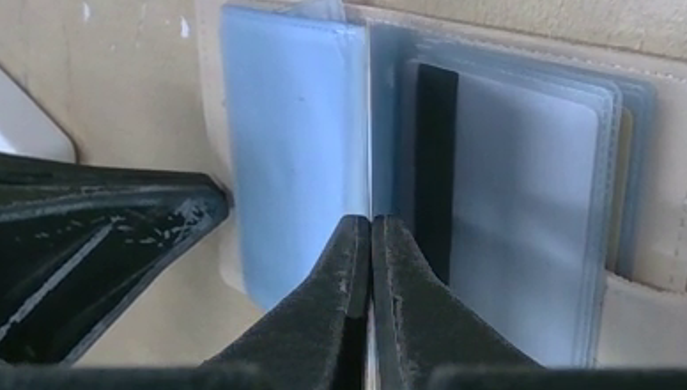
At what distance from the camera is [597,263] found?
15.2cm

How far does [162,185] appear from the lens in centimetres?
24.0

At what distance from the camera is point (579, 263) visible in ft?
0.510

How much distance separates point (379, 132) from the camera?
0.184 meters

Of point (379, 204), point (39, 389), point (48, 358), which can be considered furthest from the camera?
point (48, 358)

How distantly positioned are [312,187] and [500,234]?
2.47 inches

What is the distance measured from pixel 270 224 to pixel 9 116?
0.176m

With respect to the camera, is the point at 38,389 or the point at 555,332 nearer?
the point at 38,389

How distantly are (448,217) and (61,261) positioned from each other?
0.123m

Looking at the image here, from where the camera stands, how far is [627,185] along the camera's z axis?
0.148 m

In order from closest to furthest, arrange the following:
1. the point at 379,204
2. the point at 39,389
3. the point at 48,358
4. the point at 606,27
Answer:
the point at 39,389 → the point at 606,27 → the point at 379,204 → the point at 48,358

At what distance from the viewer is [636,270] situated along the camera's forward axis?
15.4 cm

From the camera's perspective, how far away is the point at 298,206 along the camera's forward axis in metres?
0.220

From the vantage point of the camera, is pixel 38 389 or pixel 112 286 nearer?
pixel 38 389

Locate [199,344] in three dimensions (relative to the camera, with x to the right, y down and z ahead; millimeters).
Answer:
(-56, 58, 307)

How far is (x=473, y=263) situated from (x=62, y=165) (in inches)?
5.29

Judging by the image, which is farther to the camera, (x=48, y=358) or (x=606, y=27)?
(x=48, y=358)

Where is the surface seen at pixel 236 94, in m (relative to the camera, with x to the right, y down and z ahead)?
(-0.031, -0.029, 0.225)

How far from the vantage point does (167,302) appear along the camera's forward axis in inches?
12.47

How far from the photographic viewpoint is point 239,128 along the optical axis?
0.229 m

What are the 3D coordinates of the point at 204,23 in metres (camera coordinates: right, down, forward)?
(-0.042, -0.053, 0.236)

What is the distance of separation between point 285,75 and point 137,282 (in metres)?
0.088

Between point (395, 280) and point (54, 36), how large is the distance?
10.85 inches
